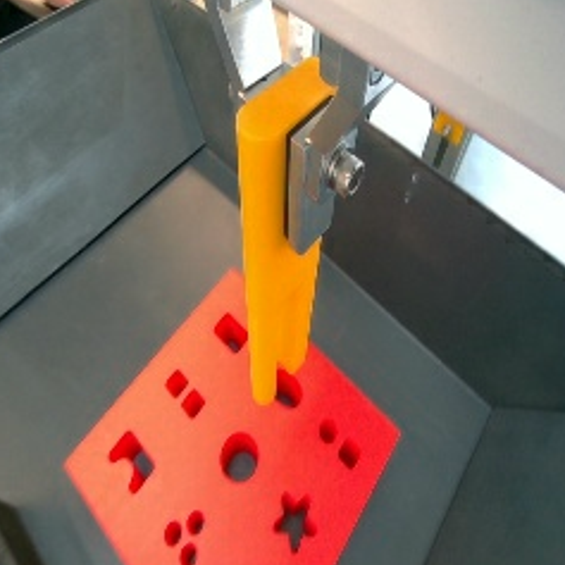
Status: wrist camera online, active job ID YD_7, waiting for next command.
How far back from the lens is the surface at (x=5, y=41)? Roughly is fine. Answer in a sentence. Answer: That's 18in.
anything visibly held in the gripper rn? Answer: Nothing visible
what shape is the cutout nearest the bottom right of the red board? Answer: It's star-shaped.
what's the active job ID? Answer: YD_7
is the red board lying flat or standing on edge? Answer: It's lying flat.
